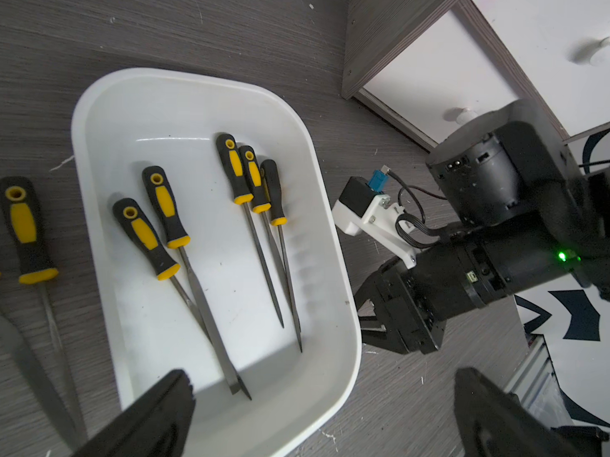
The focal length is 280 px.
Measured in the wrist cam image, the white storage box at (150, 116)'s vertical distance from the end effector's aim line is 6.4 cm up.
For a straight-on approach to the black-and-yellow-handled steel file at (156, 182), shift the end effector 12.4 cm left and 2.0 cm up.
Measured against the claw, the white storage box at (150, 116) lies left.
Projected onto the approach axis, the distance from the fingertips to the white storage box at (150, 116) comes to 15.8 cm.
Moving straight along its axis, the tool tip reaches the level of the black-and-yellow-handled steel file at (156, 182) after 14.5 cm.
